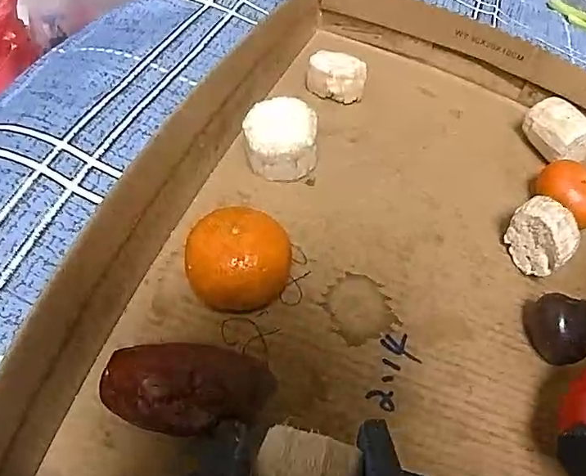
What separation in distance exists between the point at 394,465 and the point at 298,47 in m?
0.229

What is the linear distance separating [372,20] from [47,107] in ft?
0.593

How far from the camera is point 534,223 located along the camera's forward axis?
17.7cm

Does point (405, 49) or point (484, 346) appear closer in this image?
point (484, 346)

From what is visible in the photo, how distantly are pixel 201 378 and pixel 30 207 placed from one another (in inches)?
4.01

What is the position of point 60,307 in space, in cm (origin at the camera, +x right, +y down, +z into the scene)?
(-6.3, 1.7, 12.6)

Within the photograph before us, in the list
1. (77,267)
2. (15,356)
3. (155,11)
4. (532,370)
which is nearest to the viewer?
(15,356)

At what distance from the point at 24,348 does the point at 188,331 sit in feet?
0.184

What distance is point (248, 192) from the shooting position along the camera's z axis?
19.5 cm

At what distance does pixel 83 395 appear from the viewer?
0.138 meters

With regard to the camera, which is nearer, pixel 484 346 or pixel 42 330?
pixel 42 330

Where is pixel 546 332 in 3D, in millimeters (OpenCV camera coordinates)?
(89, 31, 158)

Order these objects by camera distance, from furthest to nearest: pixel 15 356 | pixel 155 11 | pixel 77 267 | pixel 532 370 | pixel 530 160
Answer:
1. pixel 155 11
2. pixel 530 160
3. pixel 532 370
4. pixel 77 267
5. pixel 15 356

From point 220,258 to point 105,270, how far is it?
1.40 inches

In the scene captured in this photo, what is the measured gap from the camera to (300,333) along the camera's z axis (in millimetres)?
160

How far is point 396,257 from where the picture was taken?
7.25 inches

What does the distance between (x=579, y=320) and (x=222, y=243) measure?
0.411 ft

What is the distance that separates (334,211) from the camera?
0.637 ft

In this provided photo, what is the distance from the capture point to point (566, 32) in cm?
38.0

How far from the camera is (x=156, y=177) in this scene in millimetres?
163

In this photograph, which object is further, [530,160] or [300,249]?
[530,160]

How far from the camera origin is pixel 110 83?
0.220m

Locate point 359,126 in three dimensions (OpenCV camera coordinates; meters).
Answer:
(0.031, -0.053, 0.230)
